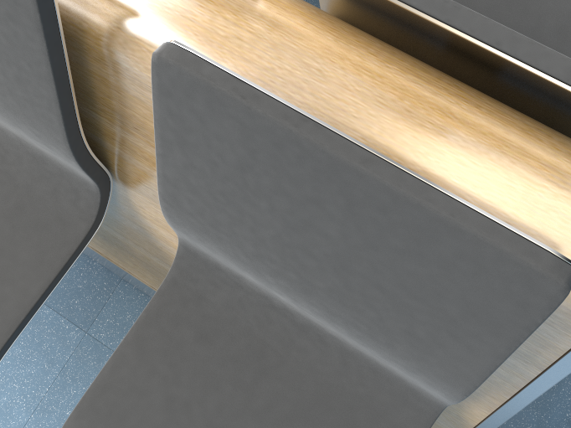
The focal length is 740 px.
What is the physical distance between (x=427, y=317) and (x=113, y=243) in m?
0.84

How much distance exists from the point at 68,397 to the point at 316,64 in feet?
3.48

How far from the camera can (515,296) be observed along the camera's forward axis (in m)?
0.75

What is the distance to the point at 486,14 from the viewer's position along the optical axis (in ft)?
4.27

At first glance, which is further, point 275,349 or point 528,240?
point 275,349

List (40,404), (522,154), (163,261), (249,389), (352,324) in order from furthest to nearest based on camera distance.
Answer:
1. (40,404)
2. (163,261)
3. (249,389)
4. (352,324)
5. (522,154)

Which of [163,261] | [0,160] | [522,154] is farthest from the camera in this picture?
[163,261]

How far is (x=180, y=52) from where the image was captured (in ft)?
2.59

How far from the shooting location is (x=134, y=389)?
3.95ft

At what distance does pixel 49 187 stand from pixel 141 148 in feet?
0.90

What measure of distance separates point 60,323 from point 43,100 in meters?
0.77

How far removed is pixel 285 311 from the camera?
1.18 m

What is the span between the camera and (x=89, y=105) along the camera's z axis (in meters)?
1.11

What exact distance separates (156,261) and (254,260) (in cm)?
50

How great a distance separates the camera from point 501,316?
78 centimetres

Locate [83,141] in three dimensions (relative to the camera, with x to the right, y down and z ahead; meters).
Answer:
(-0.30, -0.11, 1.11)

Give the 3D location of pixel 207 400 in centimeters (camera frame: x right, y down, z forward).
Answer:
(-13, 30, 119)

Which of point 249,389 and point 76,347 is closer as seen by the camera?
point 249,389

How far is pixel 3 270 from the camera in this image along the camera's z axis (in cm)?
128

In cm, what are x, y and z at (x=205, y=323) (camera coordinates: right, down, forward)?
(-13, 18, 123)

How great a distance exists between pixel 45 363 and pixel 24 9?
3.22 feet

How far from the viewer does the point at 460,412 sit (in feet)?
3.89

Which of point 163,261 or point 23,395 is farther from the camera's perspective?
point 23,395
